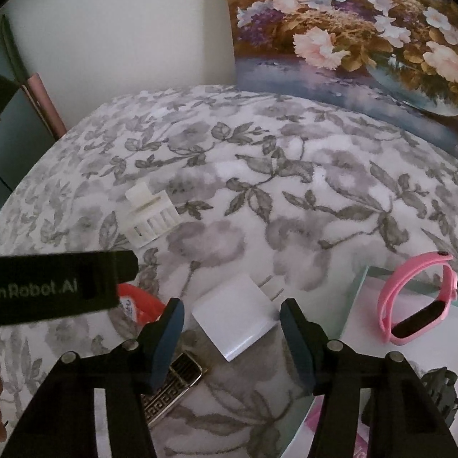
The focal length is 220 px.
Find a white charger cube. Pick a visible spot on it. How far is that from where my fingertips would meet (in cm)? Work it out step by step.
Where the fingertips would meet: at (231, 305), depth ≈ 12.9 cm
White charger cube: at (235, 313), depth ≈ 12.0 cm
Forward = object depth − fingertip depth = 12.0 − 12.9 = -0.9 cm
Right of the fingertips ≈ 0.2 cm
Down from the fingertips ≈ 0.2 cm
Distance = √(forward² + right² + down²) = √((-0.9)² + 0.2² + 0.2²) = 0.9 cm
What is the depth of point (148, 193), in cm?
19.5
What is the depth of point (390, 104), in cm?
21.0
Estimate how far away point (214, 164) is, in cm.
21.4
